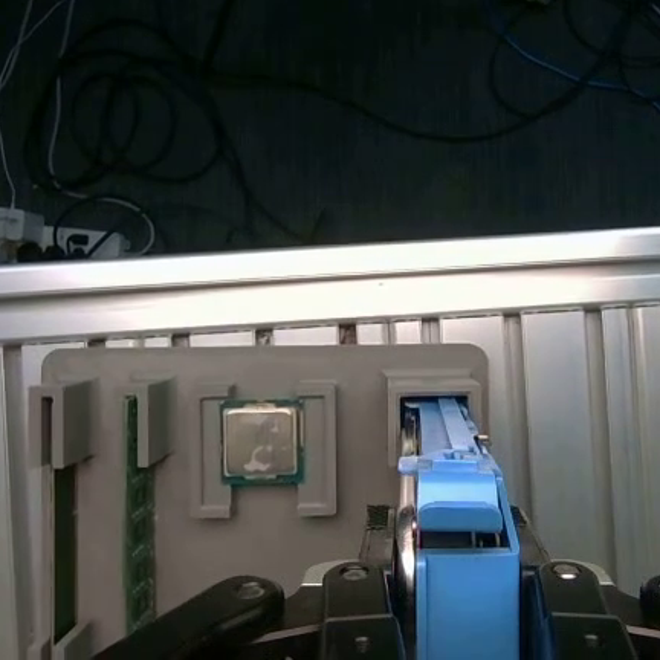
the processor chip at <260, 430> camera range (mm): 267
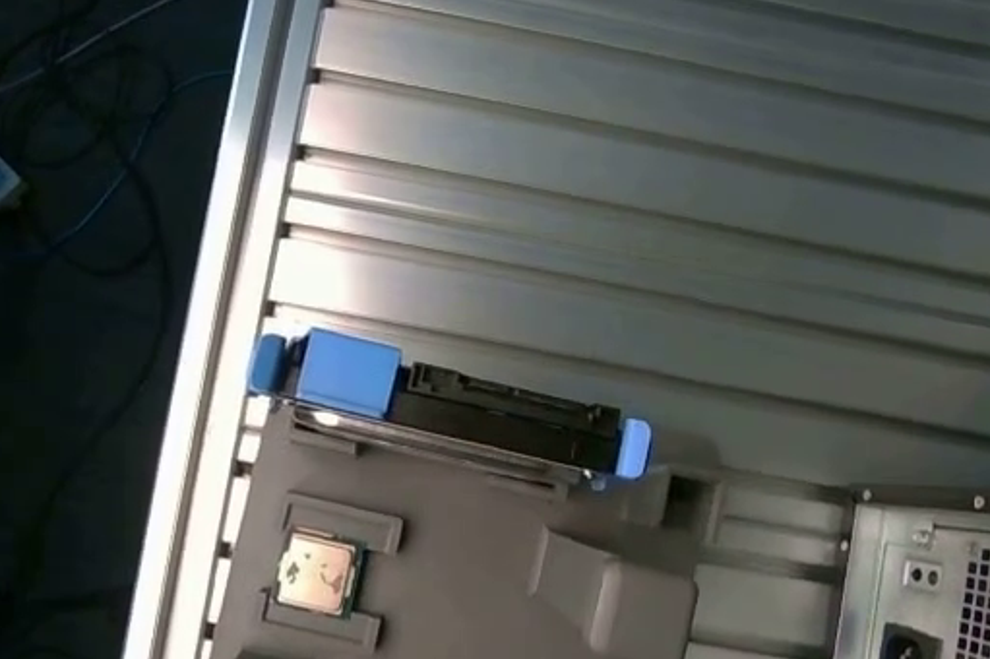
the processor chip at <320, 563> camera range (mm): 351
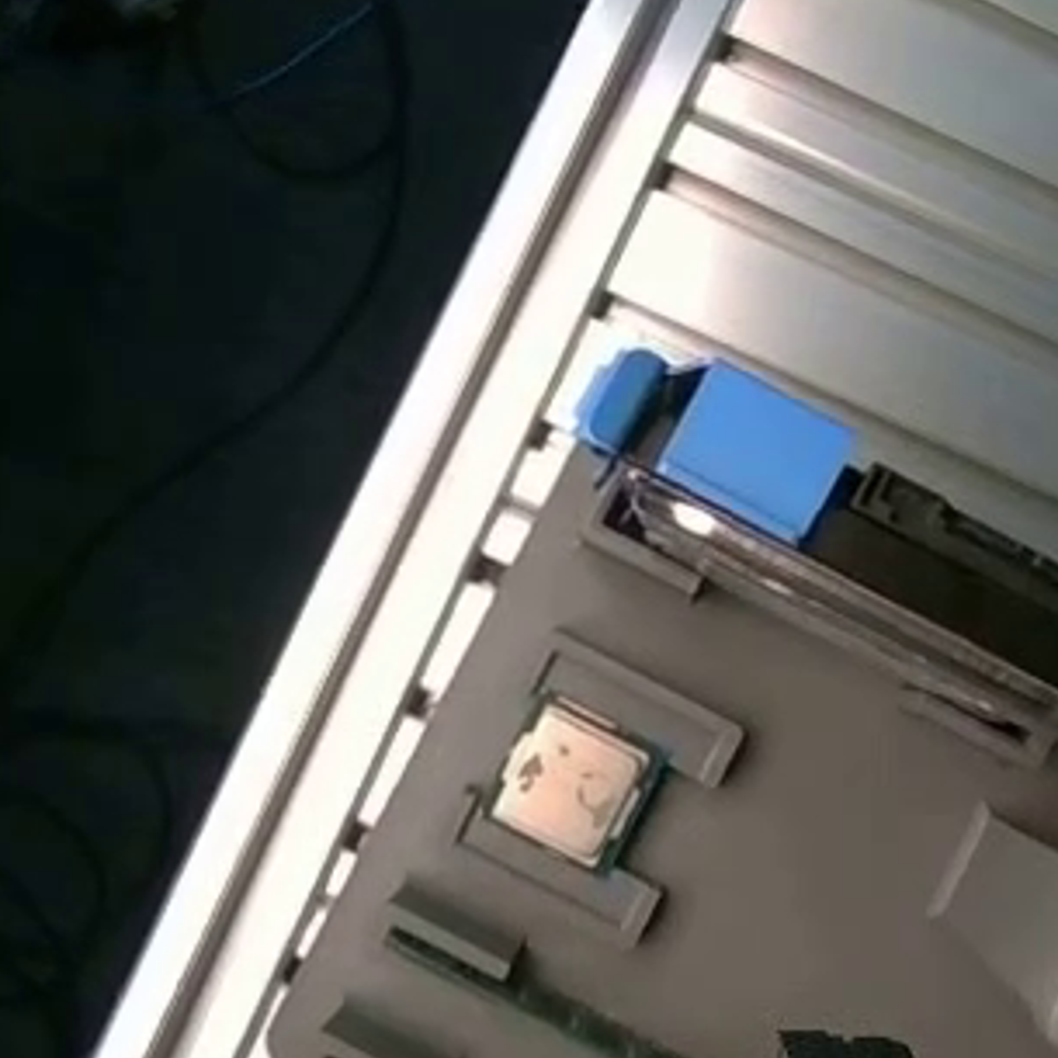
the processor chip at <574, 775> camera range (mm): 352
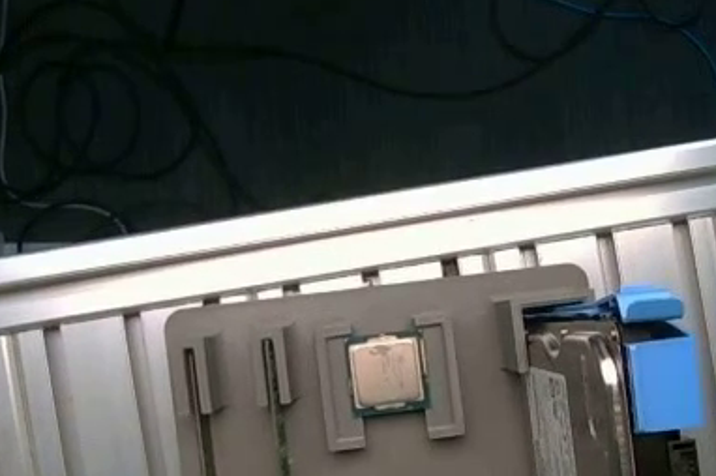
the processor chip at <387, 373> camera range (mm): 348
